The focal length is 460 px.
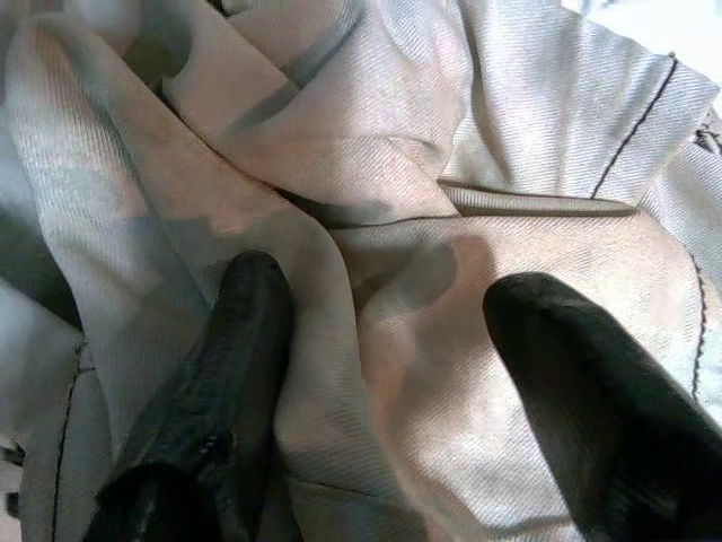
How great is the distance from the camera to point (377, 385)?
3.97 inches

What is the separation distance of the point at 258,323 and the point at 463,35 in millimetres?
92

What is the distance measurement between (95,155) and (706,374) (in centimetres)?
16.0

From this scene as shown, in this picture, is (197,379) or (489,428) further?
(489,428)

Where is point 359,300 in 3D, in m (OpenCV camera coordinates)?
(0.001, 0.009, 0.111)

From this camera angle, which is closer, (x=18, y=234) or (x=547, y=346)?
(x=547, y=346)

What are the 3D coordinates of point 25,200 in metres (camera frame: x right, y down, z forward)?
(-0.080, -0.015, 0.110)

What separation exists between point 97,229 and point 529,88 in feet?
0.369

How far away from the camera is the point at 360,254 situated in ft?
0.372

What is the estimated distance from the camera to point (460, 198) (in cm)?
12.1

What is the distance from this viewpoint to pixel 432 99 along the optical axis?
0.371ft

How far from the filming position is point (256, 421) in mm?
67

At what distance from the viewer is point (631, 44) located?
12.0cm

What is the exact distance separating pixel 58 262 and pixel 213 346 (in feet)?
0.194

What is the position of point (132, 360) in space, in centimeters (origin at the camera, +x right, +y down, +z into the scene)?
(-4.7, 2.0, 9.6)

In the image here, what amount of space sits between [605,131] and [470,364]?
0.070 meters

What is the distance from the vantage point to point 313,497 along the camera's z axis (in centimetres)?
7.2

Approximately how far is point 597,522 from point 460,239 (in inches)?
2.59

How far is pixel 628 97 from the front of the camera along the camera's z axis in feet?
0.383

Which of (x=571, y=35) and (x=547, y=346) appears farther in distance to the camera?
(x=571, y=35)

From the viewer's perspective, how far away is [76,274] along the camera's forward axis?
0.102m
